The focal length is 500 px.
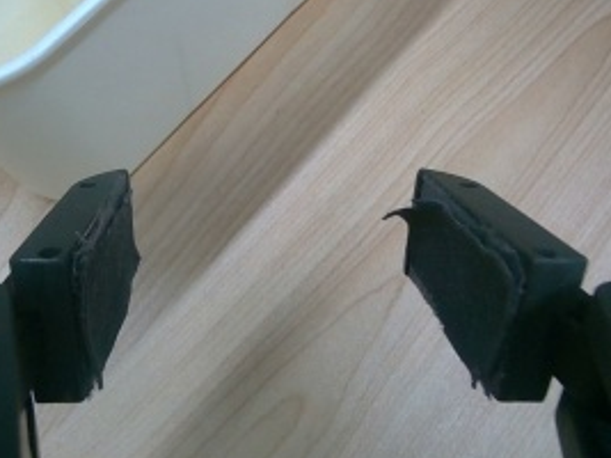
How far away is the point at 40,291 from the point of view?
68 mm

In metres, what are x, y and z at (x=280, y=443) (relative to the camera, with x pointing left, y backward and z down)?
(0.008, -0.144, 0.061)

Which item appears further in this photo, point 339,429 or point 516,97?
point 516,97

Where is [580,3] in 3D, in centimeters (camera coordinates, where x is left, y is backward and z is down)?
(-10.5, -20.5, -8.8)

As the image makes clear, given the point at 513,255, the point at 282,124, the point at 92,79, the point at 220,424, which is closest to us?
the point at 513,255

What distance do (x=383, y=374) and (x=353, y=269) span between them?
0.108 feet

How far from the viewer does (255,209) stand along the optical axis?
0.167 metres

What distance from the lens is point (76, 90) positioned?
0.357 ft

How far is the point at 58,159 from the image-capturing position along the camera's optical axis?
127 mm

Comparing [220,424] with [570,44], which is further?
[570,44]

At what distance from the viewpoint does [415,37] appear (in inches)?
7.67

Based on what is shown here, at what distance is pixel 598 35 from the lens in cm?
20.1

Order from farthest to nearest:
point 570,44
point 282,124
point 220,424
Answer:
point 570,44 > point 282,124 > point 220,424

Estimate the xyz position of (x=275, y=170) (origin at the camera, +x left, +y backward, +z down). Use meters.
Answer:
(0.011, -0.172, -0.020)

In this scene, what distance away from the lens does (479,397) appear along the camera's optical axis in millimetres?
154

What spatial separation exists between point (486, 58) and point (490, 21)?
0.018 metres

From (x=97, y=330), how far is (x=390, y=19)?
0.168m

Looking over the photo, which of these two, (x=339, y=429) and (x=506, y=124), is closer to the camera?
(x=339, y=429)

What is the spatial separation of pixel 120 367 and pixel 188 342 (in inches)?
0.87

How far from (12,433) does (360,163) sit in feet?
0.470

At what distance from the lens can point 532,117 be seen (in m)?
0.187

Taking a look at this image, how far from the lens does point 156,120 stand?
152mm

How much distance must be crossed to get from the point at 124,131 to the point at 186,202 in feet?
0.112
